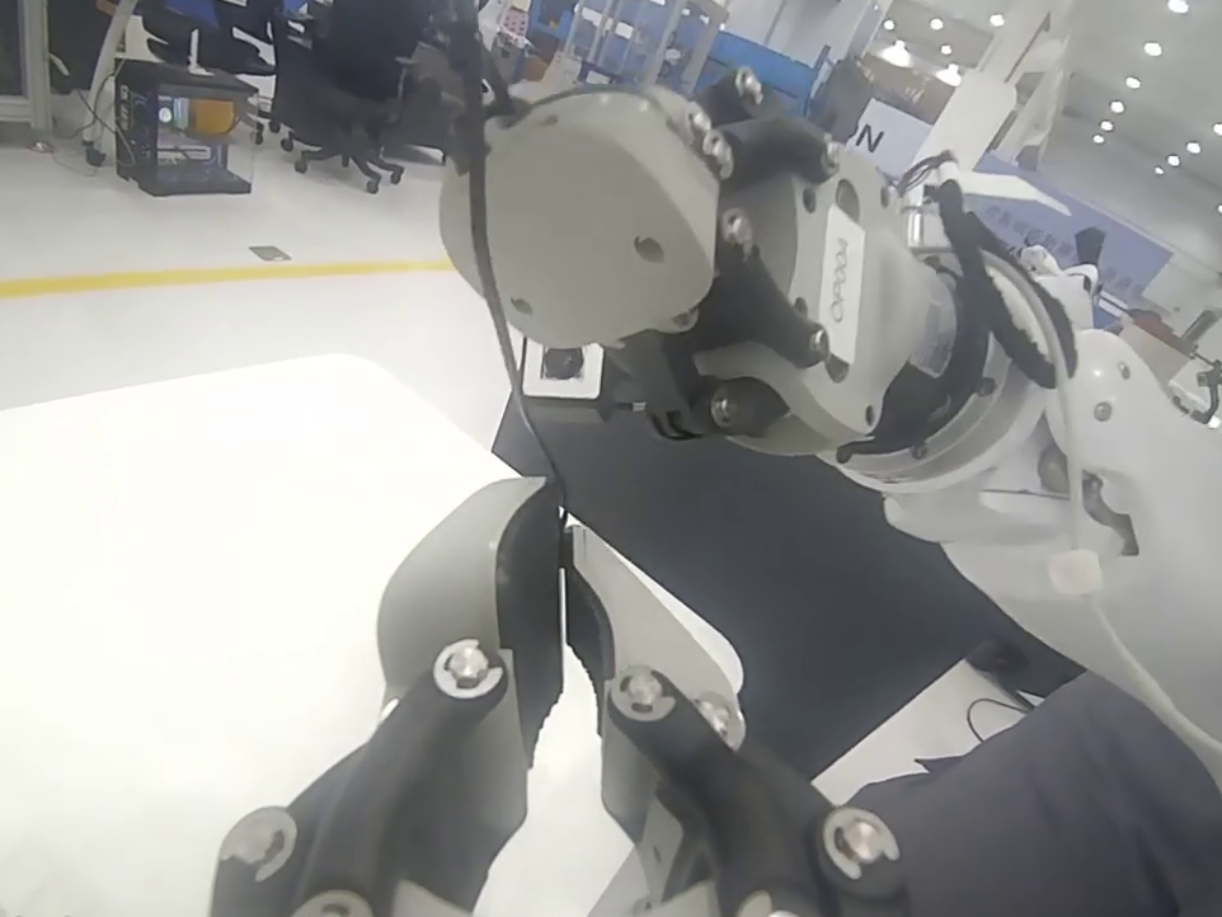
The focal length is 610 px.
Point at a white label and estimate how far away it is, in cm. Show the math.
Position in the image: (847, 240)
Opposite edges: (835, 356), (844, 212)
Size in the image = sqrt((844 - 835)^2 + (356 - 212)^2) = 144 px
Actual size ≈ 3.7 cm
Distance from the camera = focal length * actual size / size in the image = 610 * 3.7 / 144 = 15.7 cm
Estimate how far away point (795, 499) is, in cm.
70.7
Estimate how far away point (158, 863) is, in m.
0.304
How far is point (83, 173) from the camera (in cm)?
229.9
